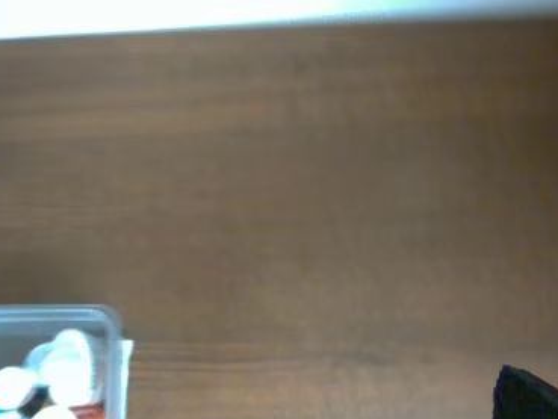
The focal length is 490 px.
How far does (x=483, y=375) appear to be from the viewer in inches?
19.53

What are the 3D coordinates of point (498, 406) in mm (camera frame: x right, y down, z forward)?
(41, 37, 97)

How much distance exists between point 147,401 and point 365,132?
0.376 m

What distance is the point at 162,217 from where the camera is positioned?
524mm

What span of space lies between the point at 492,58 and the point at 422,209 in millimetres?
229

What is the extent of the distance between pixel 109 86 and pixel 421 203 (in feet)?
1.267

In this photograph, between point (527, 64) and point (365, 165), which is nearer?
point (365, 165)

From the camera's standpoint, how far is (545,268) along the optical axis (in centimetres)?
54.4

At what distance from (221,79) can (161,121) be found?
0.301 feet

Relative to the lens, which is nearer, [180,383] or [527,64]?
[180,383]

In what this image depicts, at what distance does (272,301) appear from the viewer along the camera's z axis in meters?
0.502

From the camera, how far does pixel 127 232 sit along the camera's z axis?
20.25 inches

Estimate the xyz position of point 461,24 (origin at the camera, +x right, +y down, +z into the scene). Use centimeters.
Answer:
(22.8, -23.3, 65.5)

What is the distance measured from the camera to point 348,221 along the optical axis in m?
0.542

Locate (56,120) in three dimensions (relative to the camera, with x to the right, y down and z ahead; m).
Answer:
(-0.263, -0.106, 0.556)

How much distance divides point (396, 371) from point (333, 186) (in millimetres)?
202

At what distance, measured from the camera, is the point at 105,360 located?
395 millimetres

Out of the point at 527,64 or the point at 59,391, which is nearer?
the point at 59,391

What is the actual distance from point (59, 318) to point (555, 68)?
0.631m

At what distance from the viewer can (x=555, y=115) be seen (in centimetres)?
61.6

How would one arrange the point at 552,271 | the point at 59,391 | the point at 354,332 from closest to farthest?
the point at 59,391 < the point at 354,332 < the point at 552,271

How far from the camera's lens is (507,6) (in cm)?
66.6

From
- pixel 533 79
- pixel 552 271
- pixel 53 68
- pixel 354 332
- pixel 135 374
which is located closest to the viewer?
pixel 135 374
